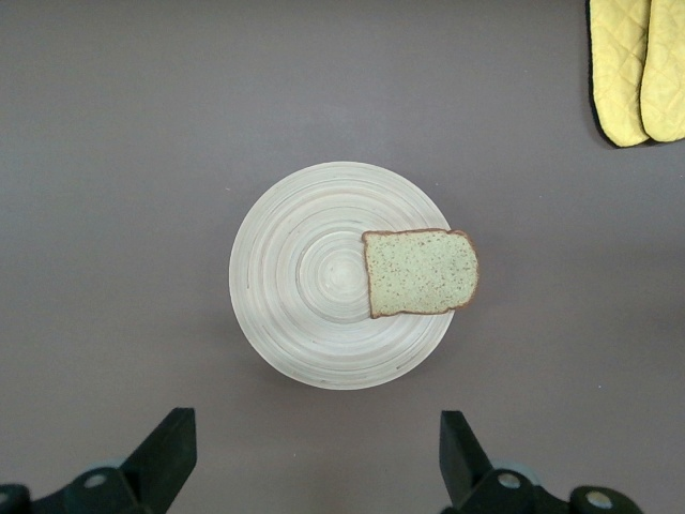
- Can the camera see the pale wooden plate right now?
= Yep.
